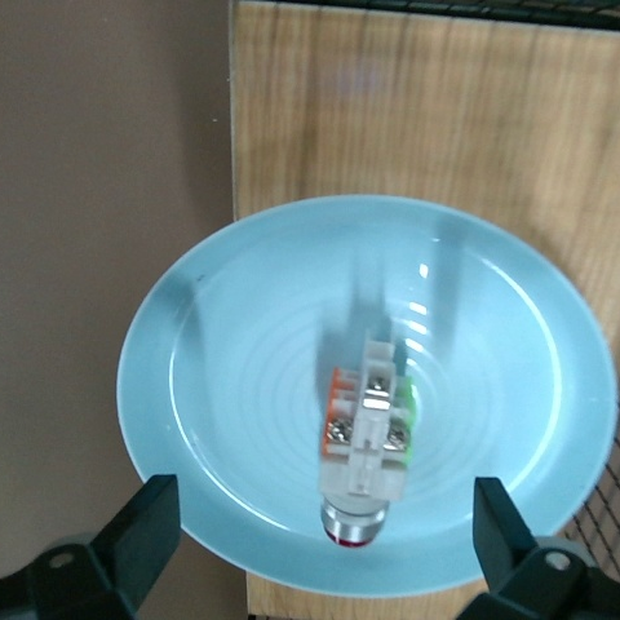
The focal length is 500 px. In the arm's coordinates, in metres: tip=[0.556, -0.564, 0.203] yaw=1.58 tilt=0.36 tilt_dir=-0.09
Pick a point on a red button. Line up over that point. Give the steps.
Red button: at (363, 442)
Going straight down, the gripper lands at: (332, 455)
Error right in the picture ≈ 0.012 m
Error up in the picture ≈ 0.006 m
Picture right, in the arm's axes = (cos(yaw), sin(yaw)) = (cos(1.58), sin(1.58)) = (-0.009, 1.000)
Picture up, in the arm's axes = (-sin(yaw), cos(yaw)) = (-1.000, -0.009)
Move = error right × picture right + error up × picture up = 0.012 × (-0.009, 1.000) + 0.006 × (-1.000, -0.009) = (-0.006, 0.012) m
Goal = tip + move = (0.556, -0.564) + (-0.006, 0.012) = (0.550, -0.552) m
Distance to move = √((-0.006)² + 0.012²) = 0.013 m
Lined up before the move (within 0.02 m)? 0.013 < 0.02, so yes
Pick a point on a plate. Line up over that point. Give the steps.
Plate: at (224, 349)
Going straight down, the gripper lands at: (332, 455)
Error right in the picture ≈ -0.043 m
Error up in the picture ≈ 0.032 m
Picture right, in the arm's axes = (cos(yaw), sin(yaw)) = (cos(1.58), sin(1.58)) = (-0.009, 1.000)
Picture up, in the arm's axes = (-sin(yaw), cos(yaw)) = (-1.000, -0.009)
Move = error right × picture right + error up × picture up = -0.043 × (-0.009, 1.000) + 0.032 × (-1.000, -0.009) = (-0.032, -0.043) m
Goal = tip + move = (0.556, -0.564) + (-0.032, -0.043) = (0.524, -0.607) m
Distance to move = √((-0.032)² + (-0.043)²) = 0.054 m
Lined up before the move (within 0.02 m)? 0.054 ≥ 0.02, so no
